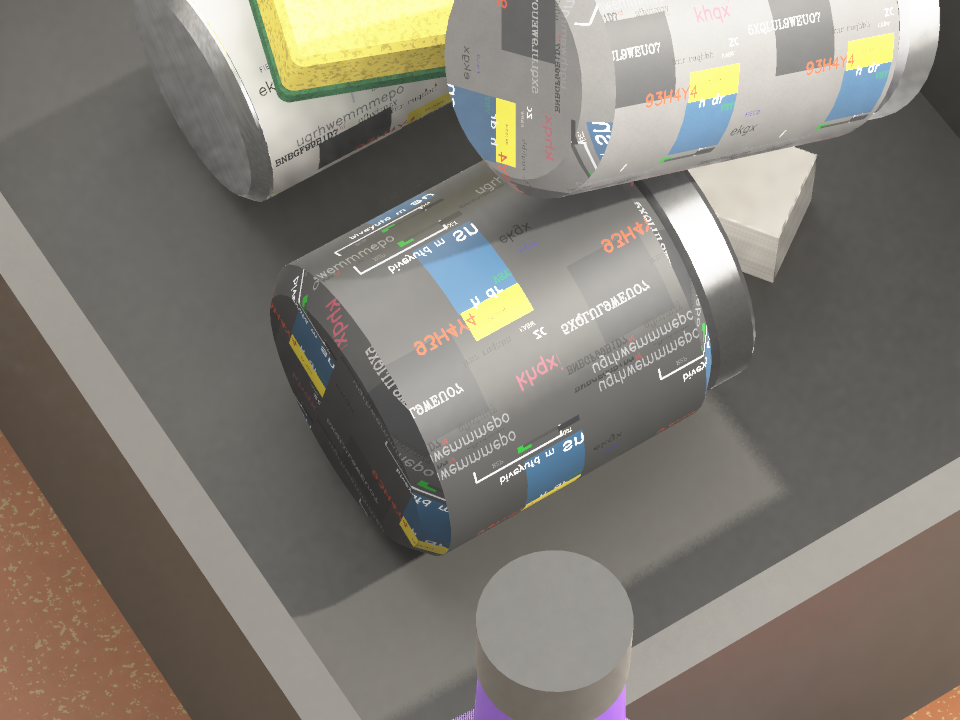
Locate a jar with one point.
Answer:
(506, 343)

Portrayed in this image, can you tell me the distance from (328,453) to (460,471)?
0.243ft

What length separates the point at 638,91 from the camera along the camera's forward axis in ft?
3.174

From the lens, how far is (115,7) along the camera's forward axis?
3.823 ft

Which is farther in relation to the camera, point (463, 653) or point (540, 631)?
point (463, 653)

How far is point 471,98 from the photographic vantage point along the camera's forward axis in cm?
100.0

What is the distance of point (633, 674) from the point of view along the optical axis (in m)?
0.925

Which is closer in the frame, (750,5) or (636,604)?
(750,5)

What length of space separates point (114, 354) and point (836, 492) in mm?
210

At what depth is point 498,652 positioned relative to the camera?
0.728 meters

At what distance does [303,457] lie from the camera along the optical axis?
42.83 inches

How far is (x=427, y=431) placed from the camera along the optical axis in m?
1.004

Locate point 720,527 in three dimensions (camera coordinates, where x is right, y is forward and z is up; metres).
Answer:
(0.067, 1.077, -0.047)

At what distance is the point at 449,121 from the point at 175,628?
21.1 cm

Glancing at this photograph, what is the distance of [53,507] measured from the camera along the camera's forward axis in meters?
1.080

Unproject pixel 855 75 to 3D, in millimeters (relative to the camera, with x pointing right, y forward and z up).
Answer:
(99, 1017, 75)

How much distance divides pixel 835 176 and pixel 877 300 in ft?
0.144

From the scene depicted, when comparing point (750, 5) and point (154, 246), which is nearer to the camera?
point (750, 5)
